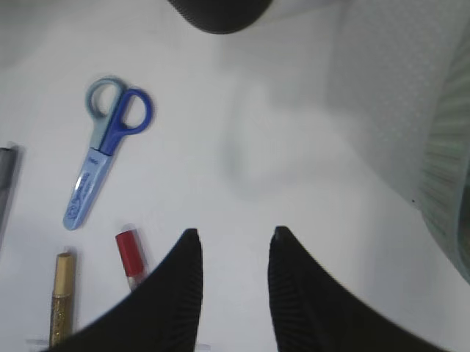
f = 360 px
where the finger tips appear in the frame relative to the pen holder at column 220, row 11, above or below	below
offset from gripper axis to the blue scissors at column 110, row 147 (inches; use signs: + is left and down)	(3.6, 1.2)
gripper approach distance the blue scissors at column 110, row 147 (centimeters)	16.3
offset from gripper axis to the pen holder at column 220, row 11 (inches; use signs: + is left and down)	(0.2, -2.6)
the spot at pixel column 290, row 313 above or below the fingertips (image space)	below
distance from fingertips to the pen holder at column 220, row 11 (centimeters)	16.0
